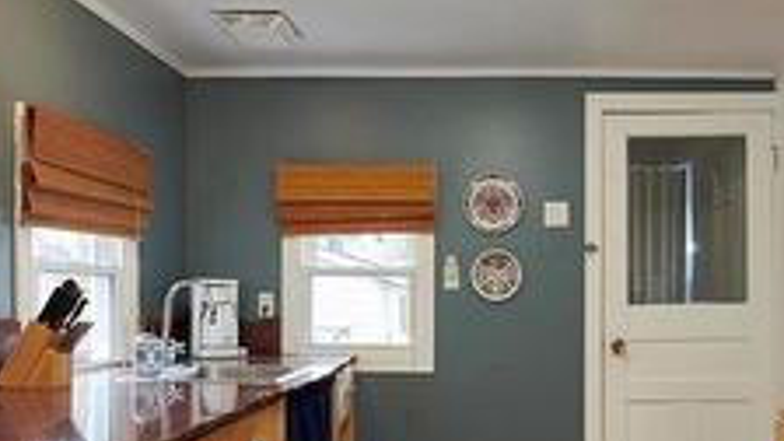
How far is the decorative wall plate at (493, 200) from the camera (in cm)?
344.3
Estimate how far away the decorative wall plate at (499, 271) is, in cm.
344.7
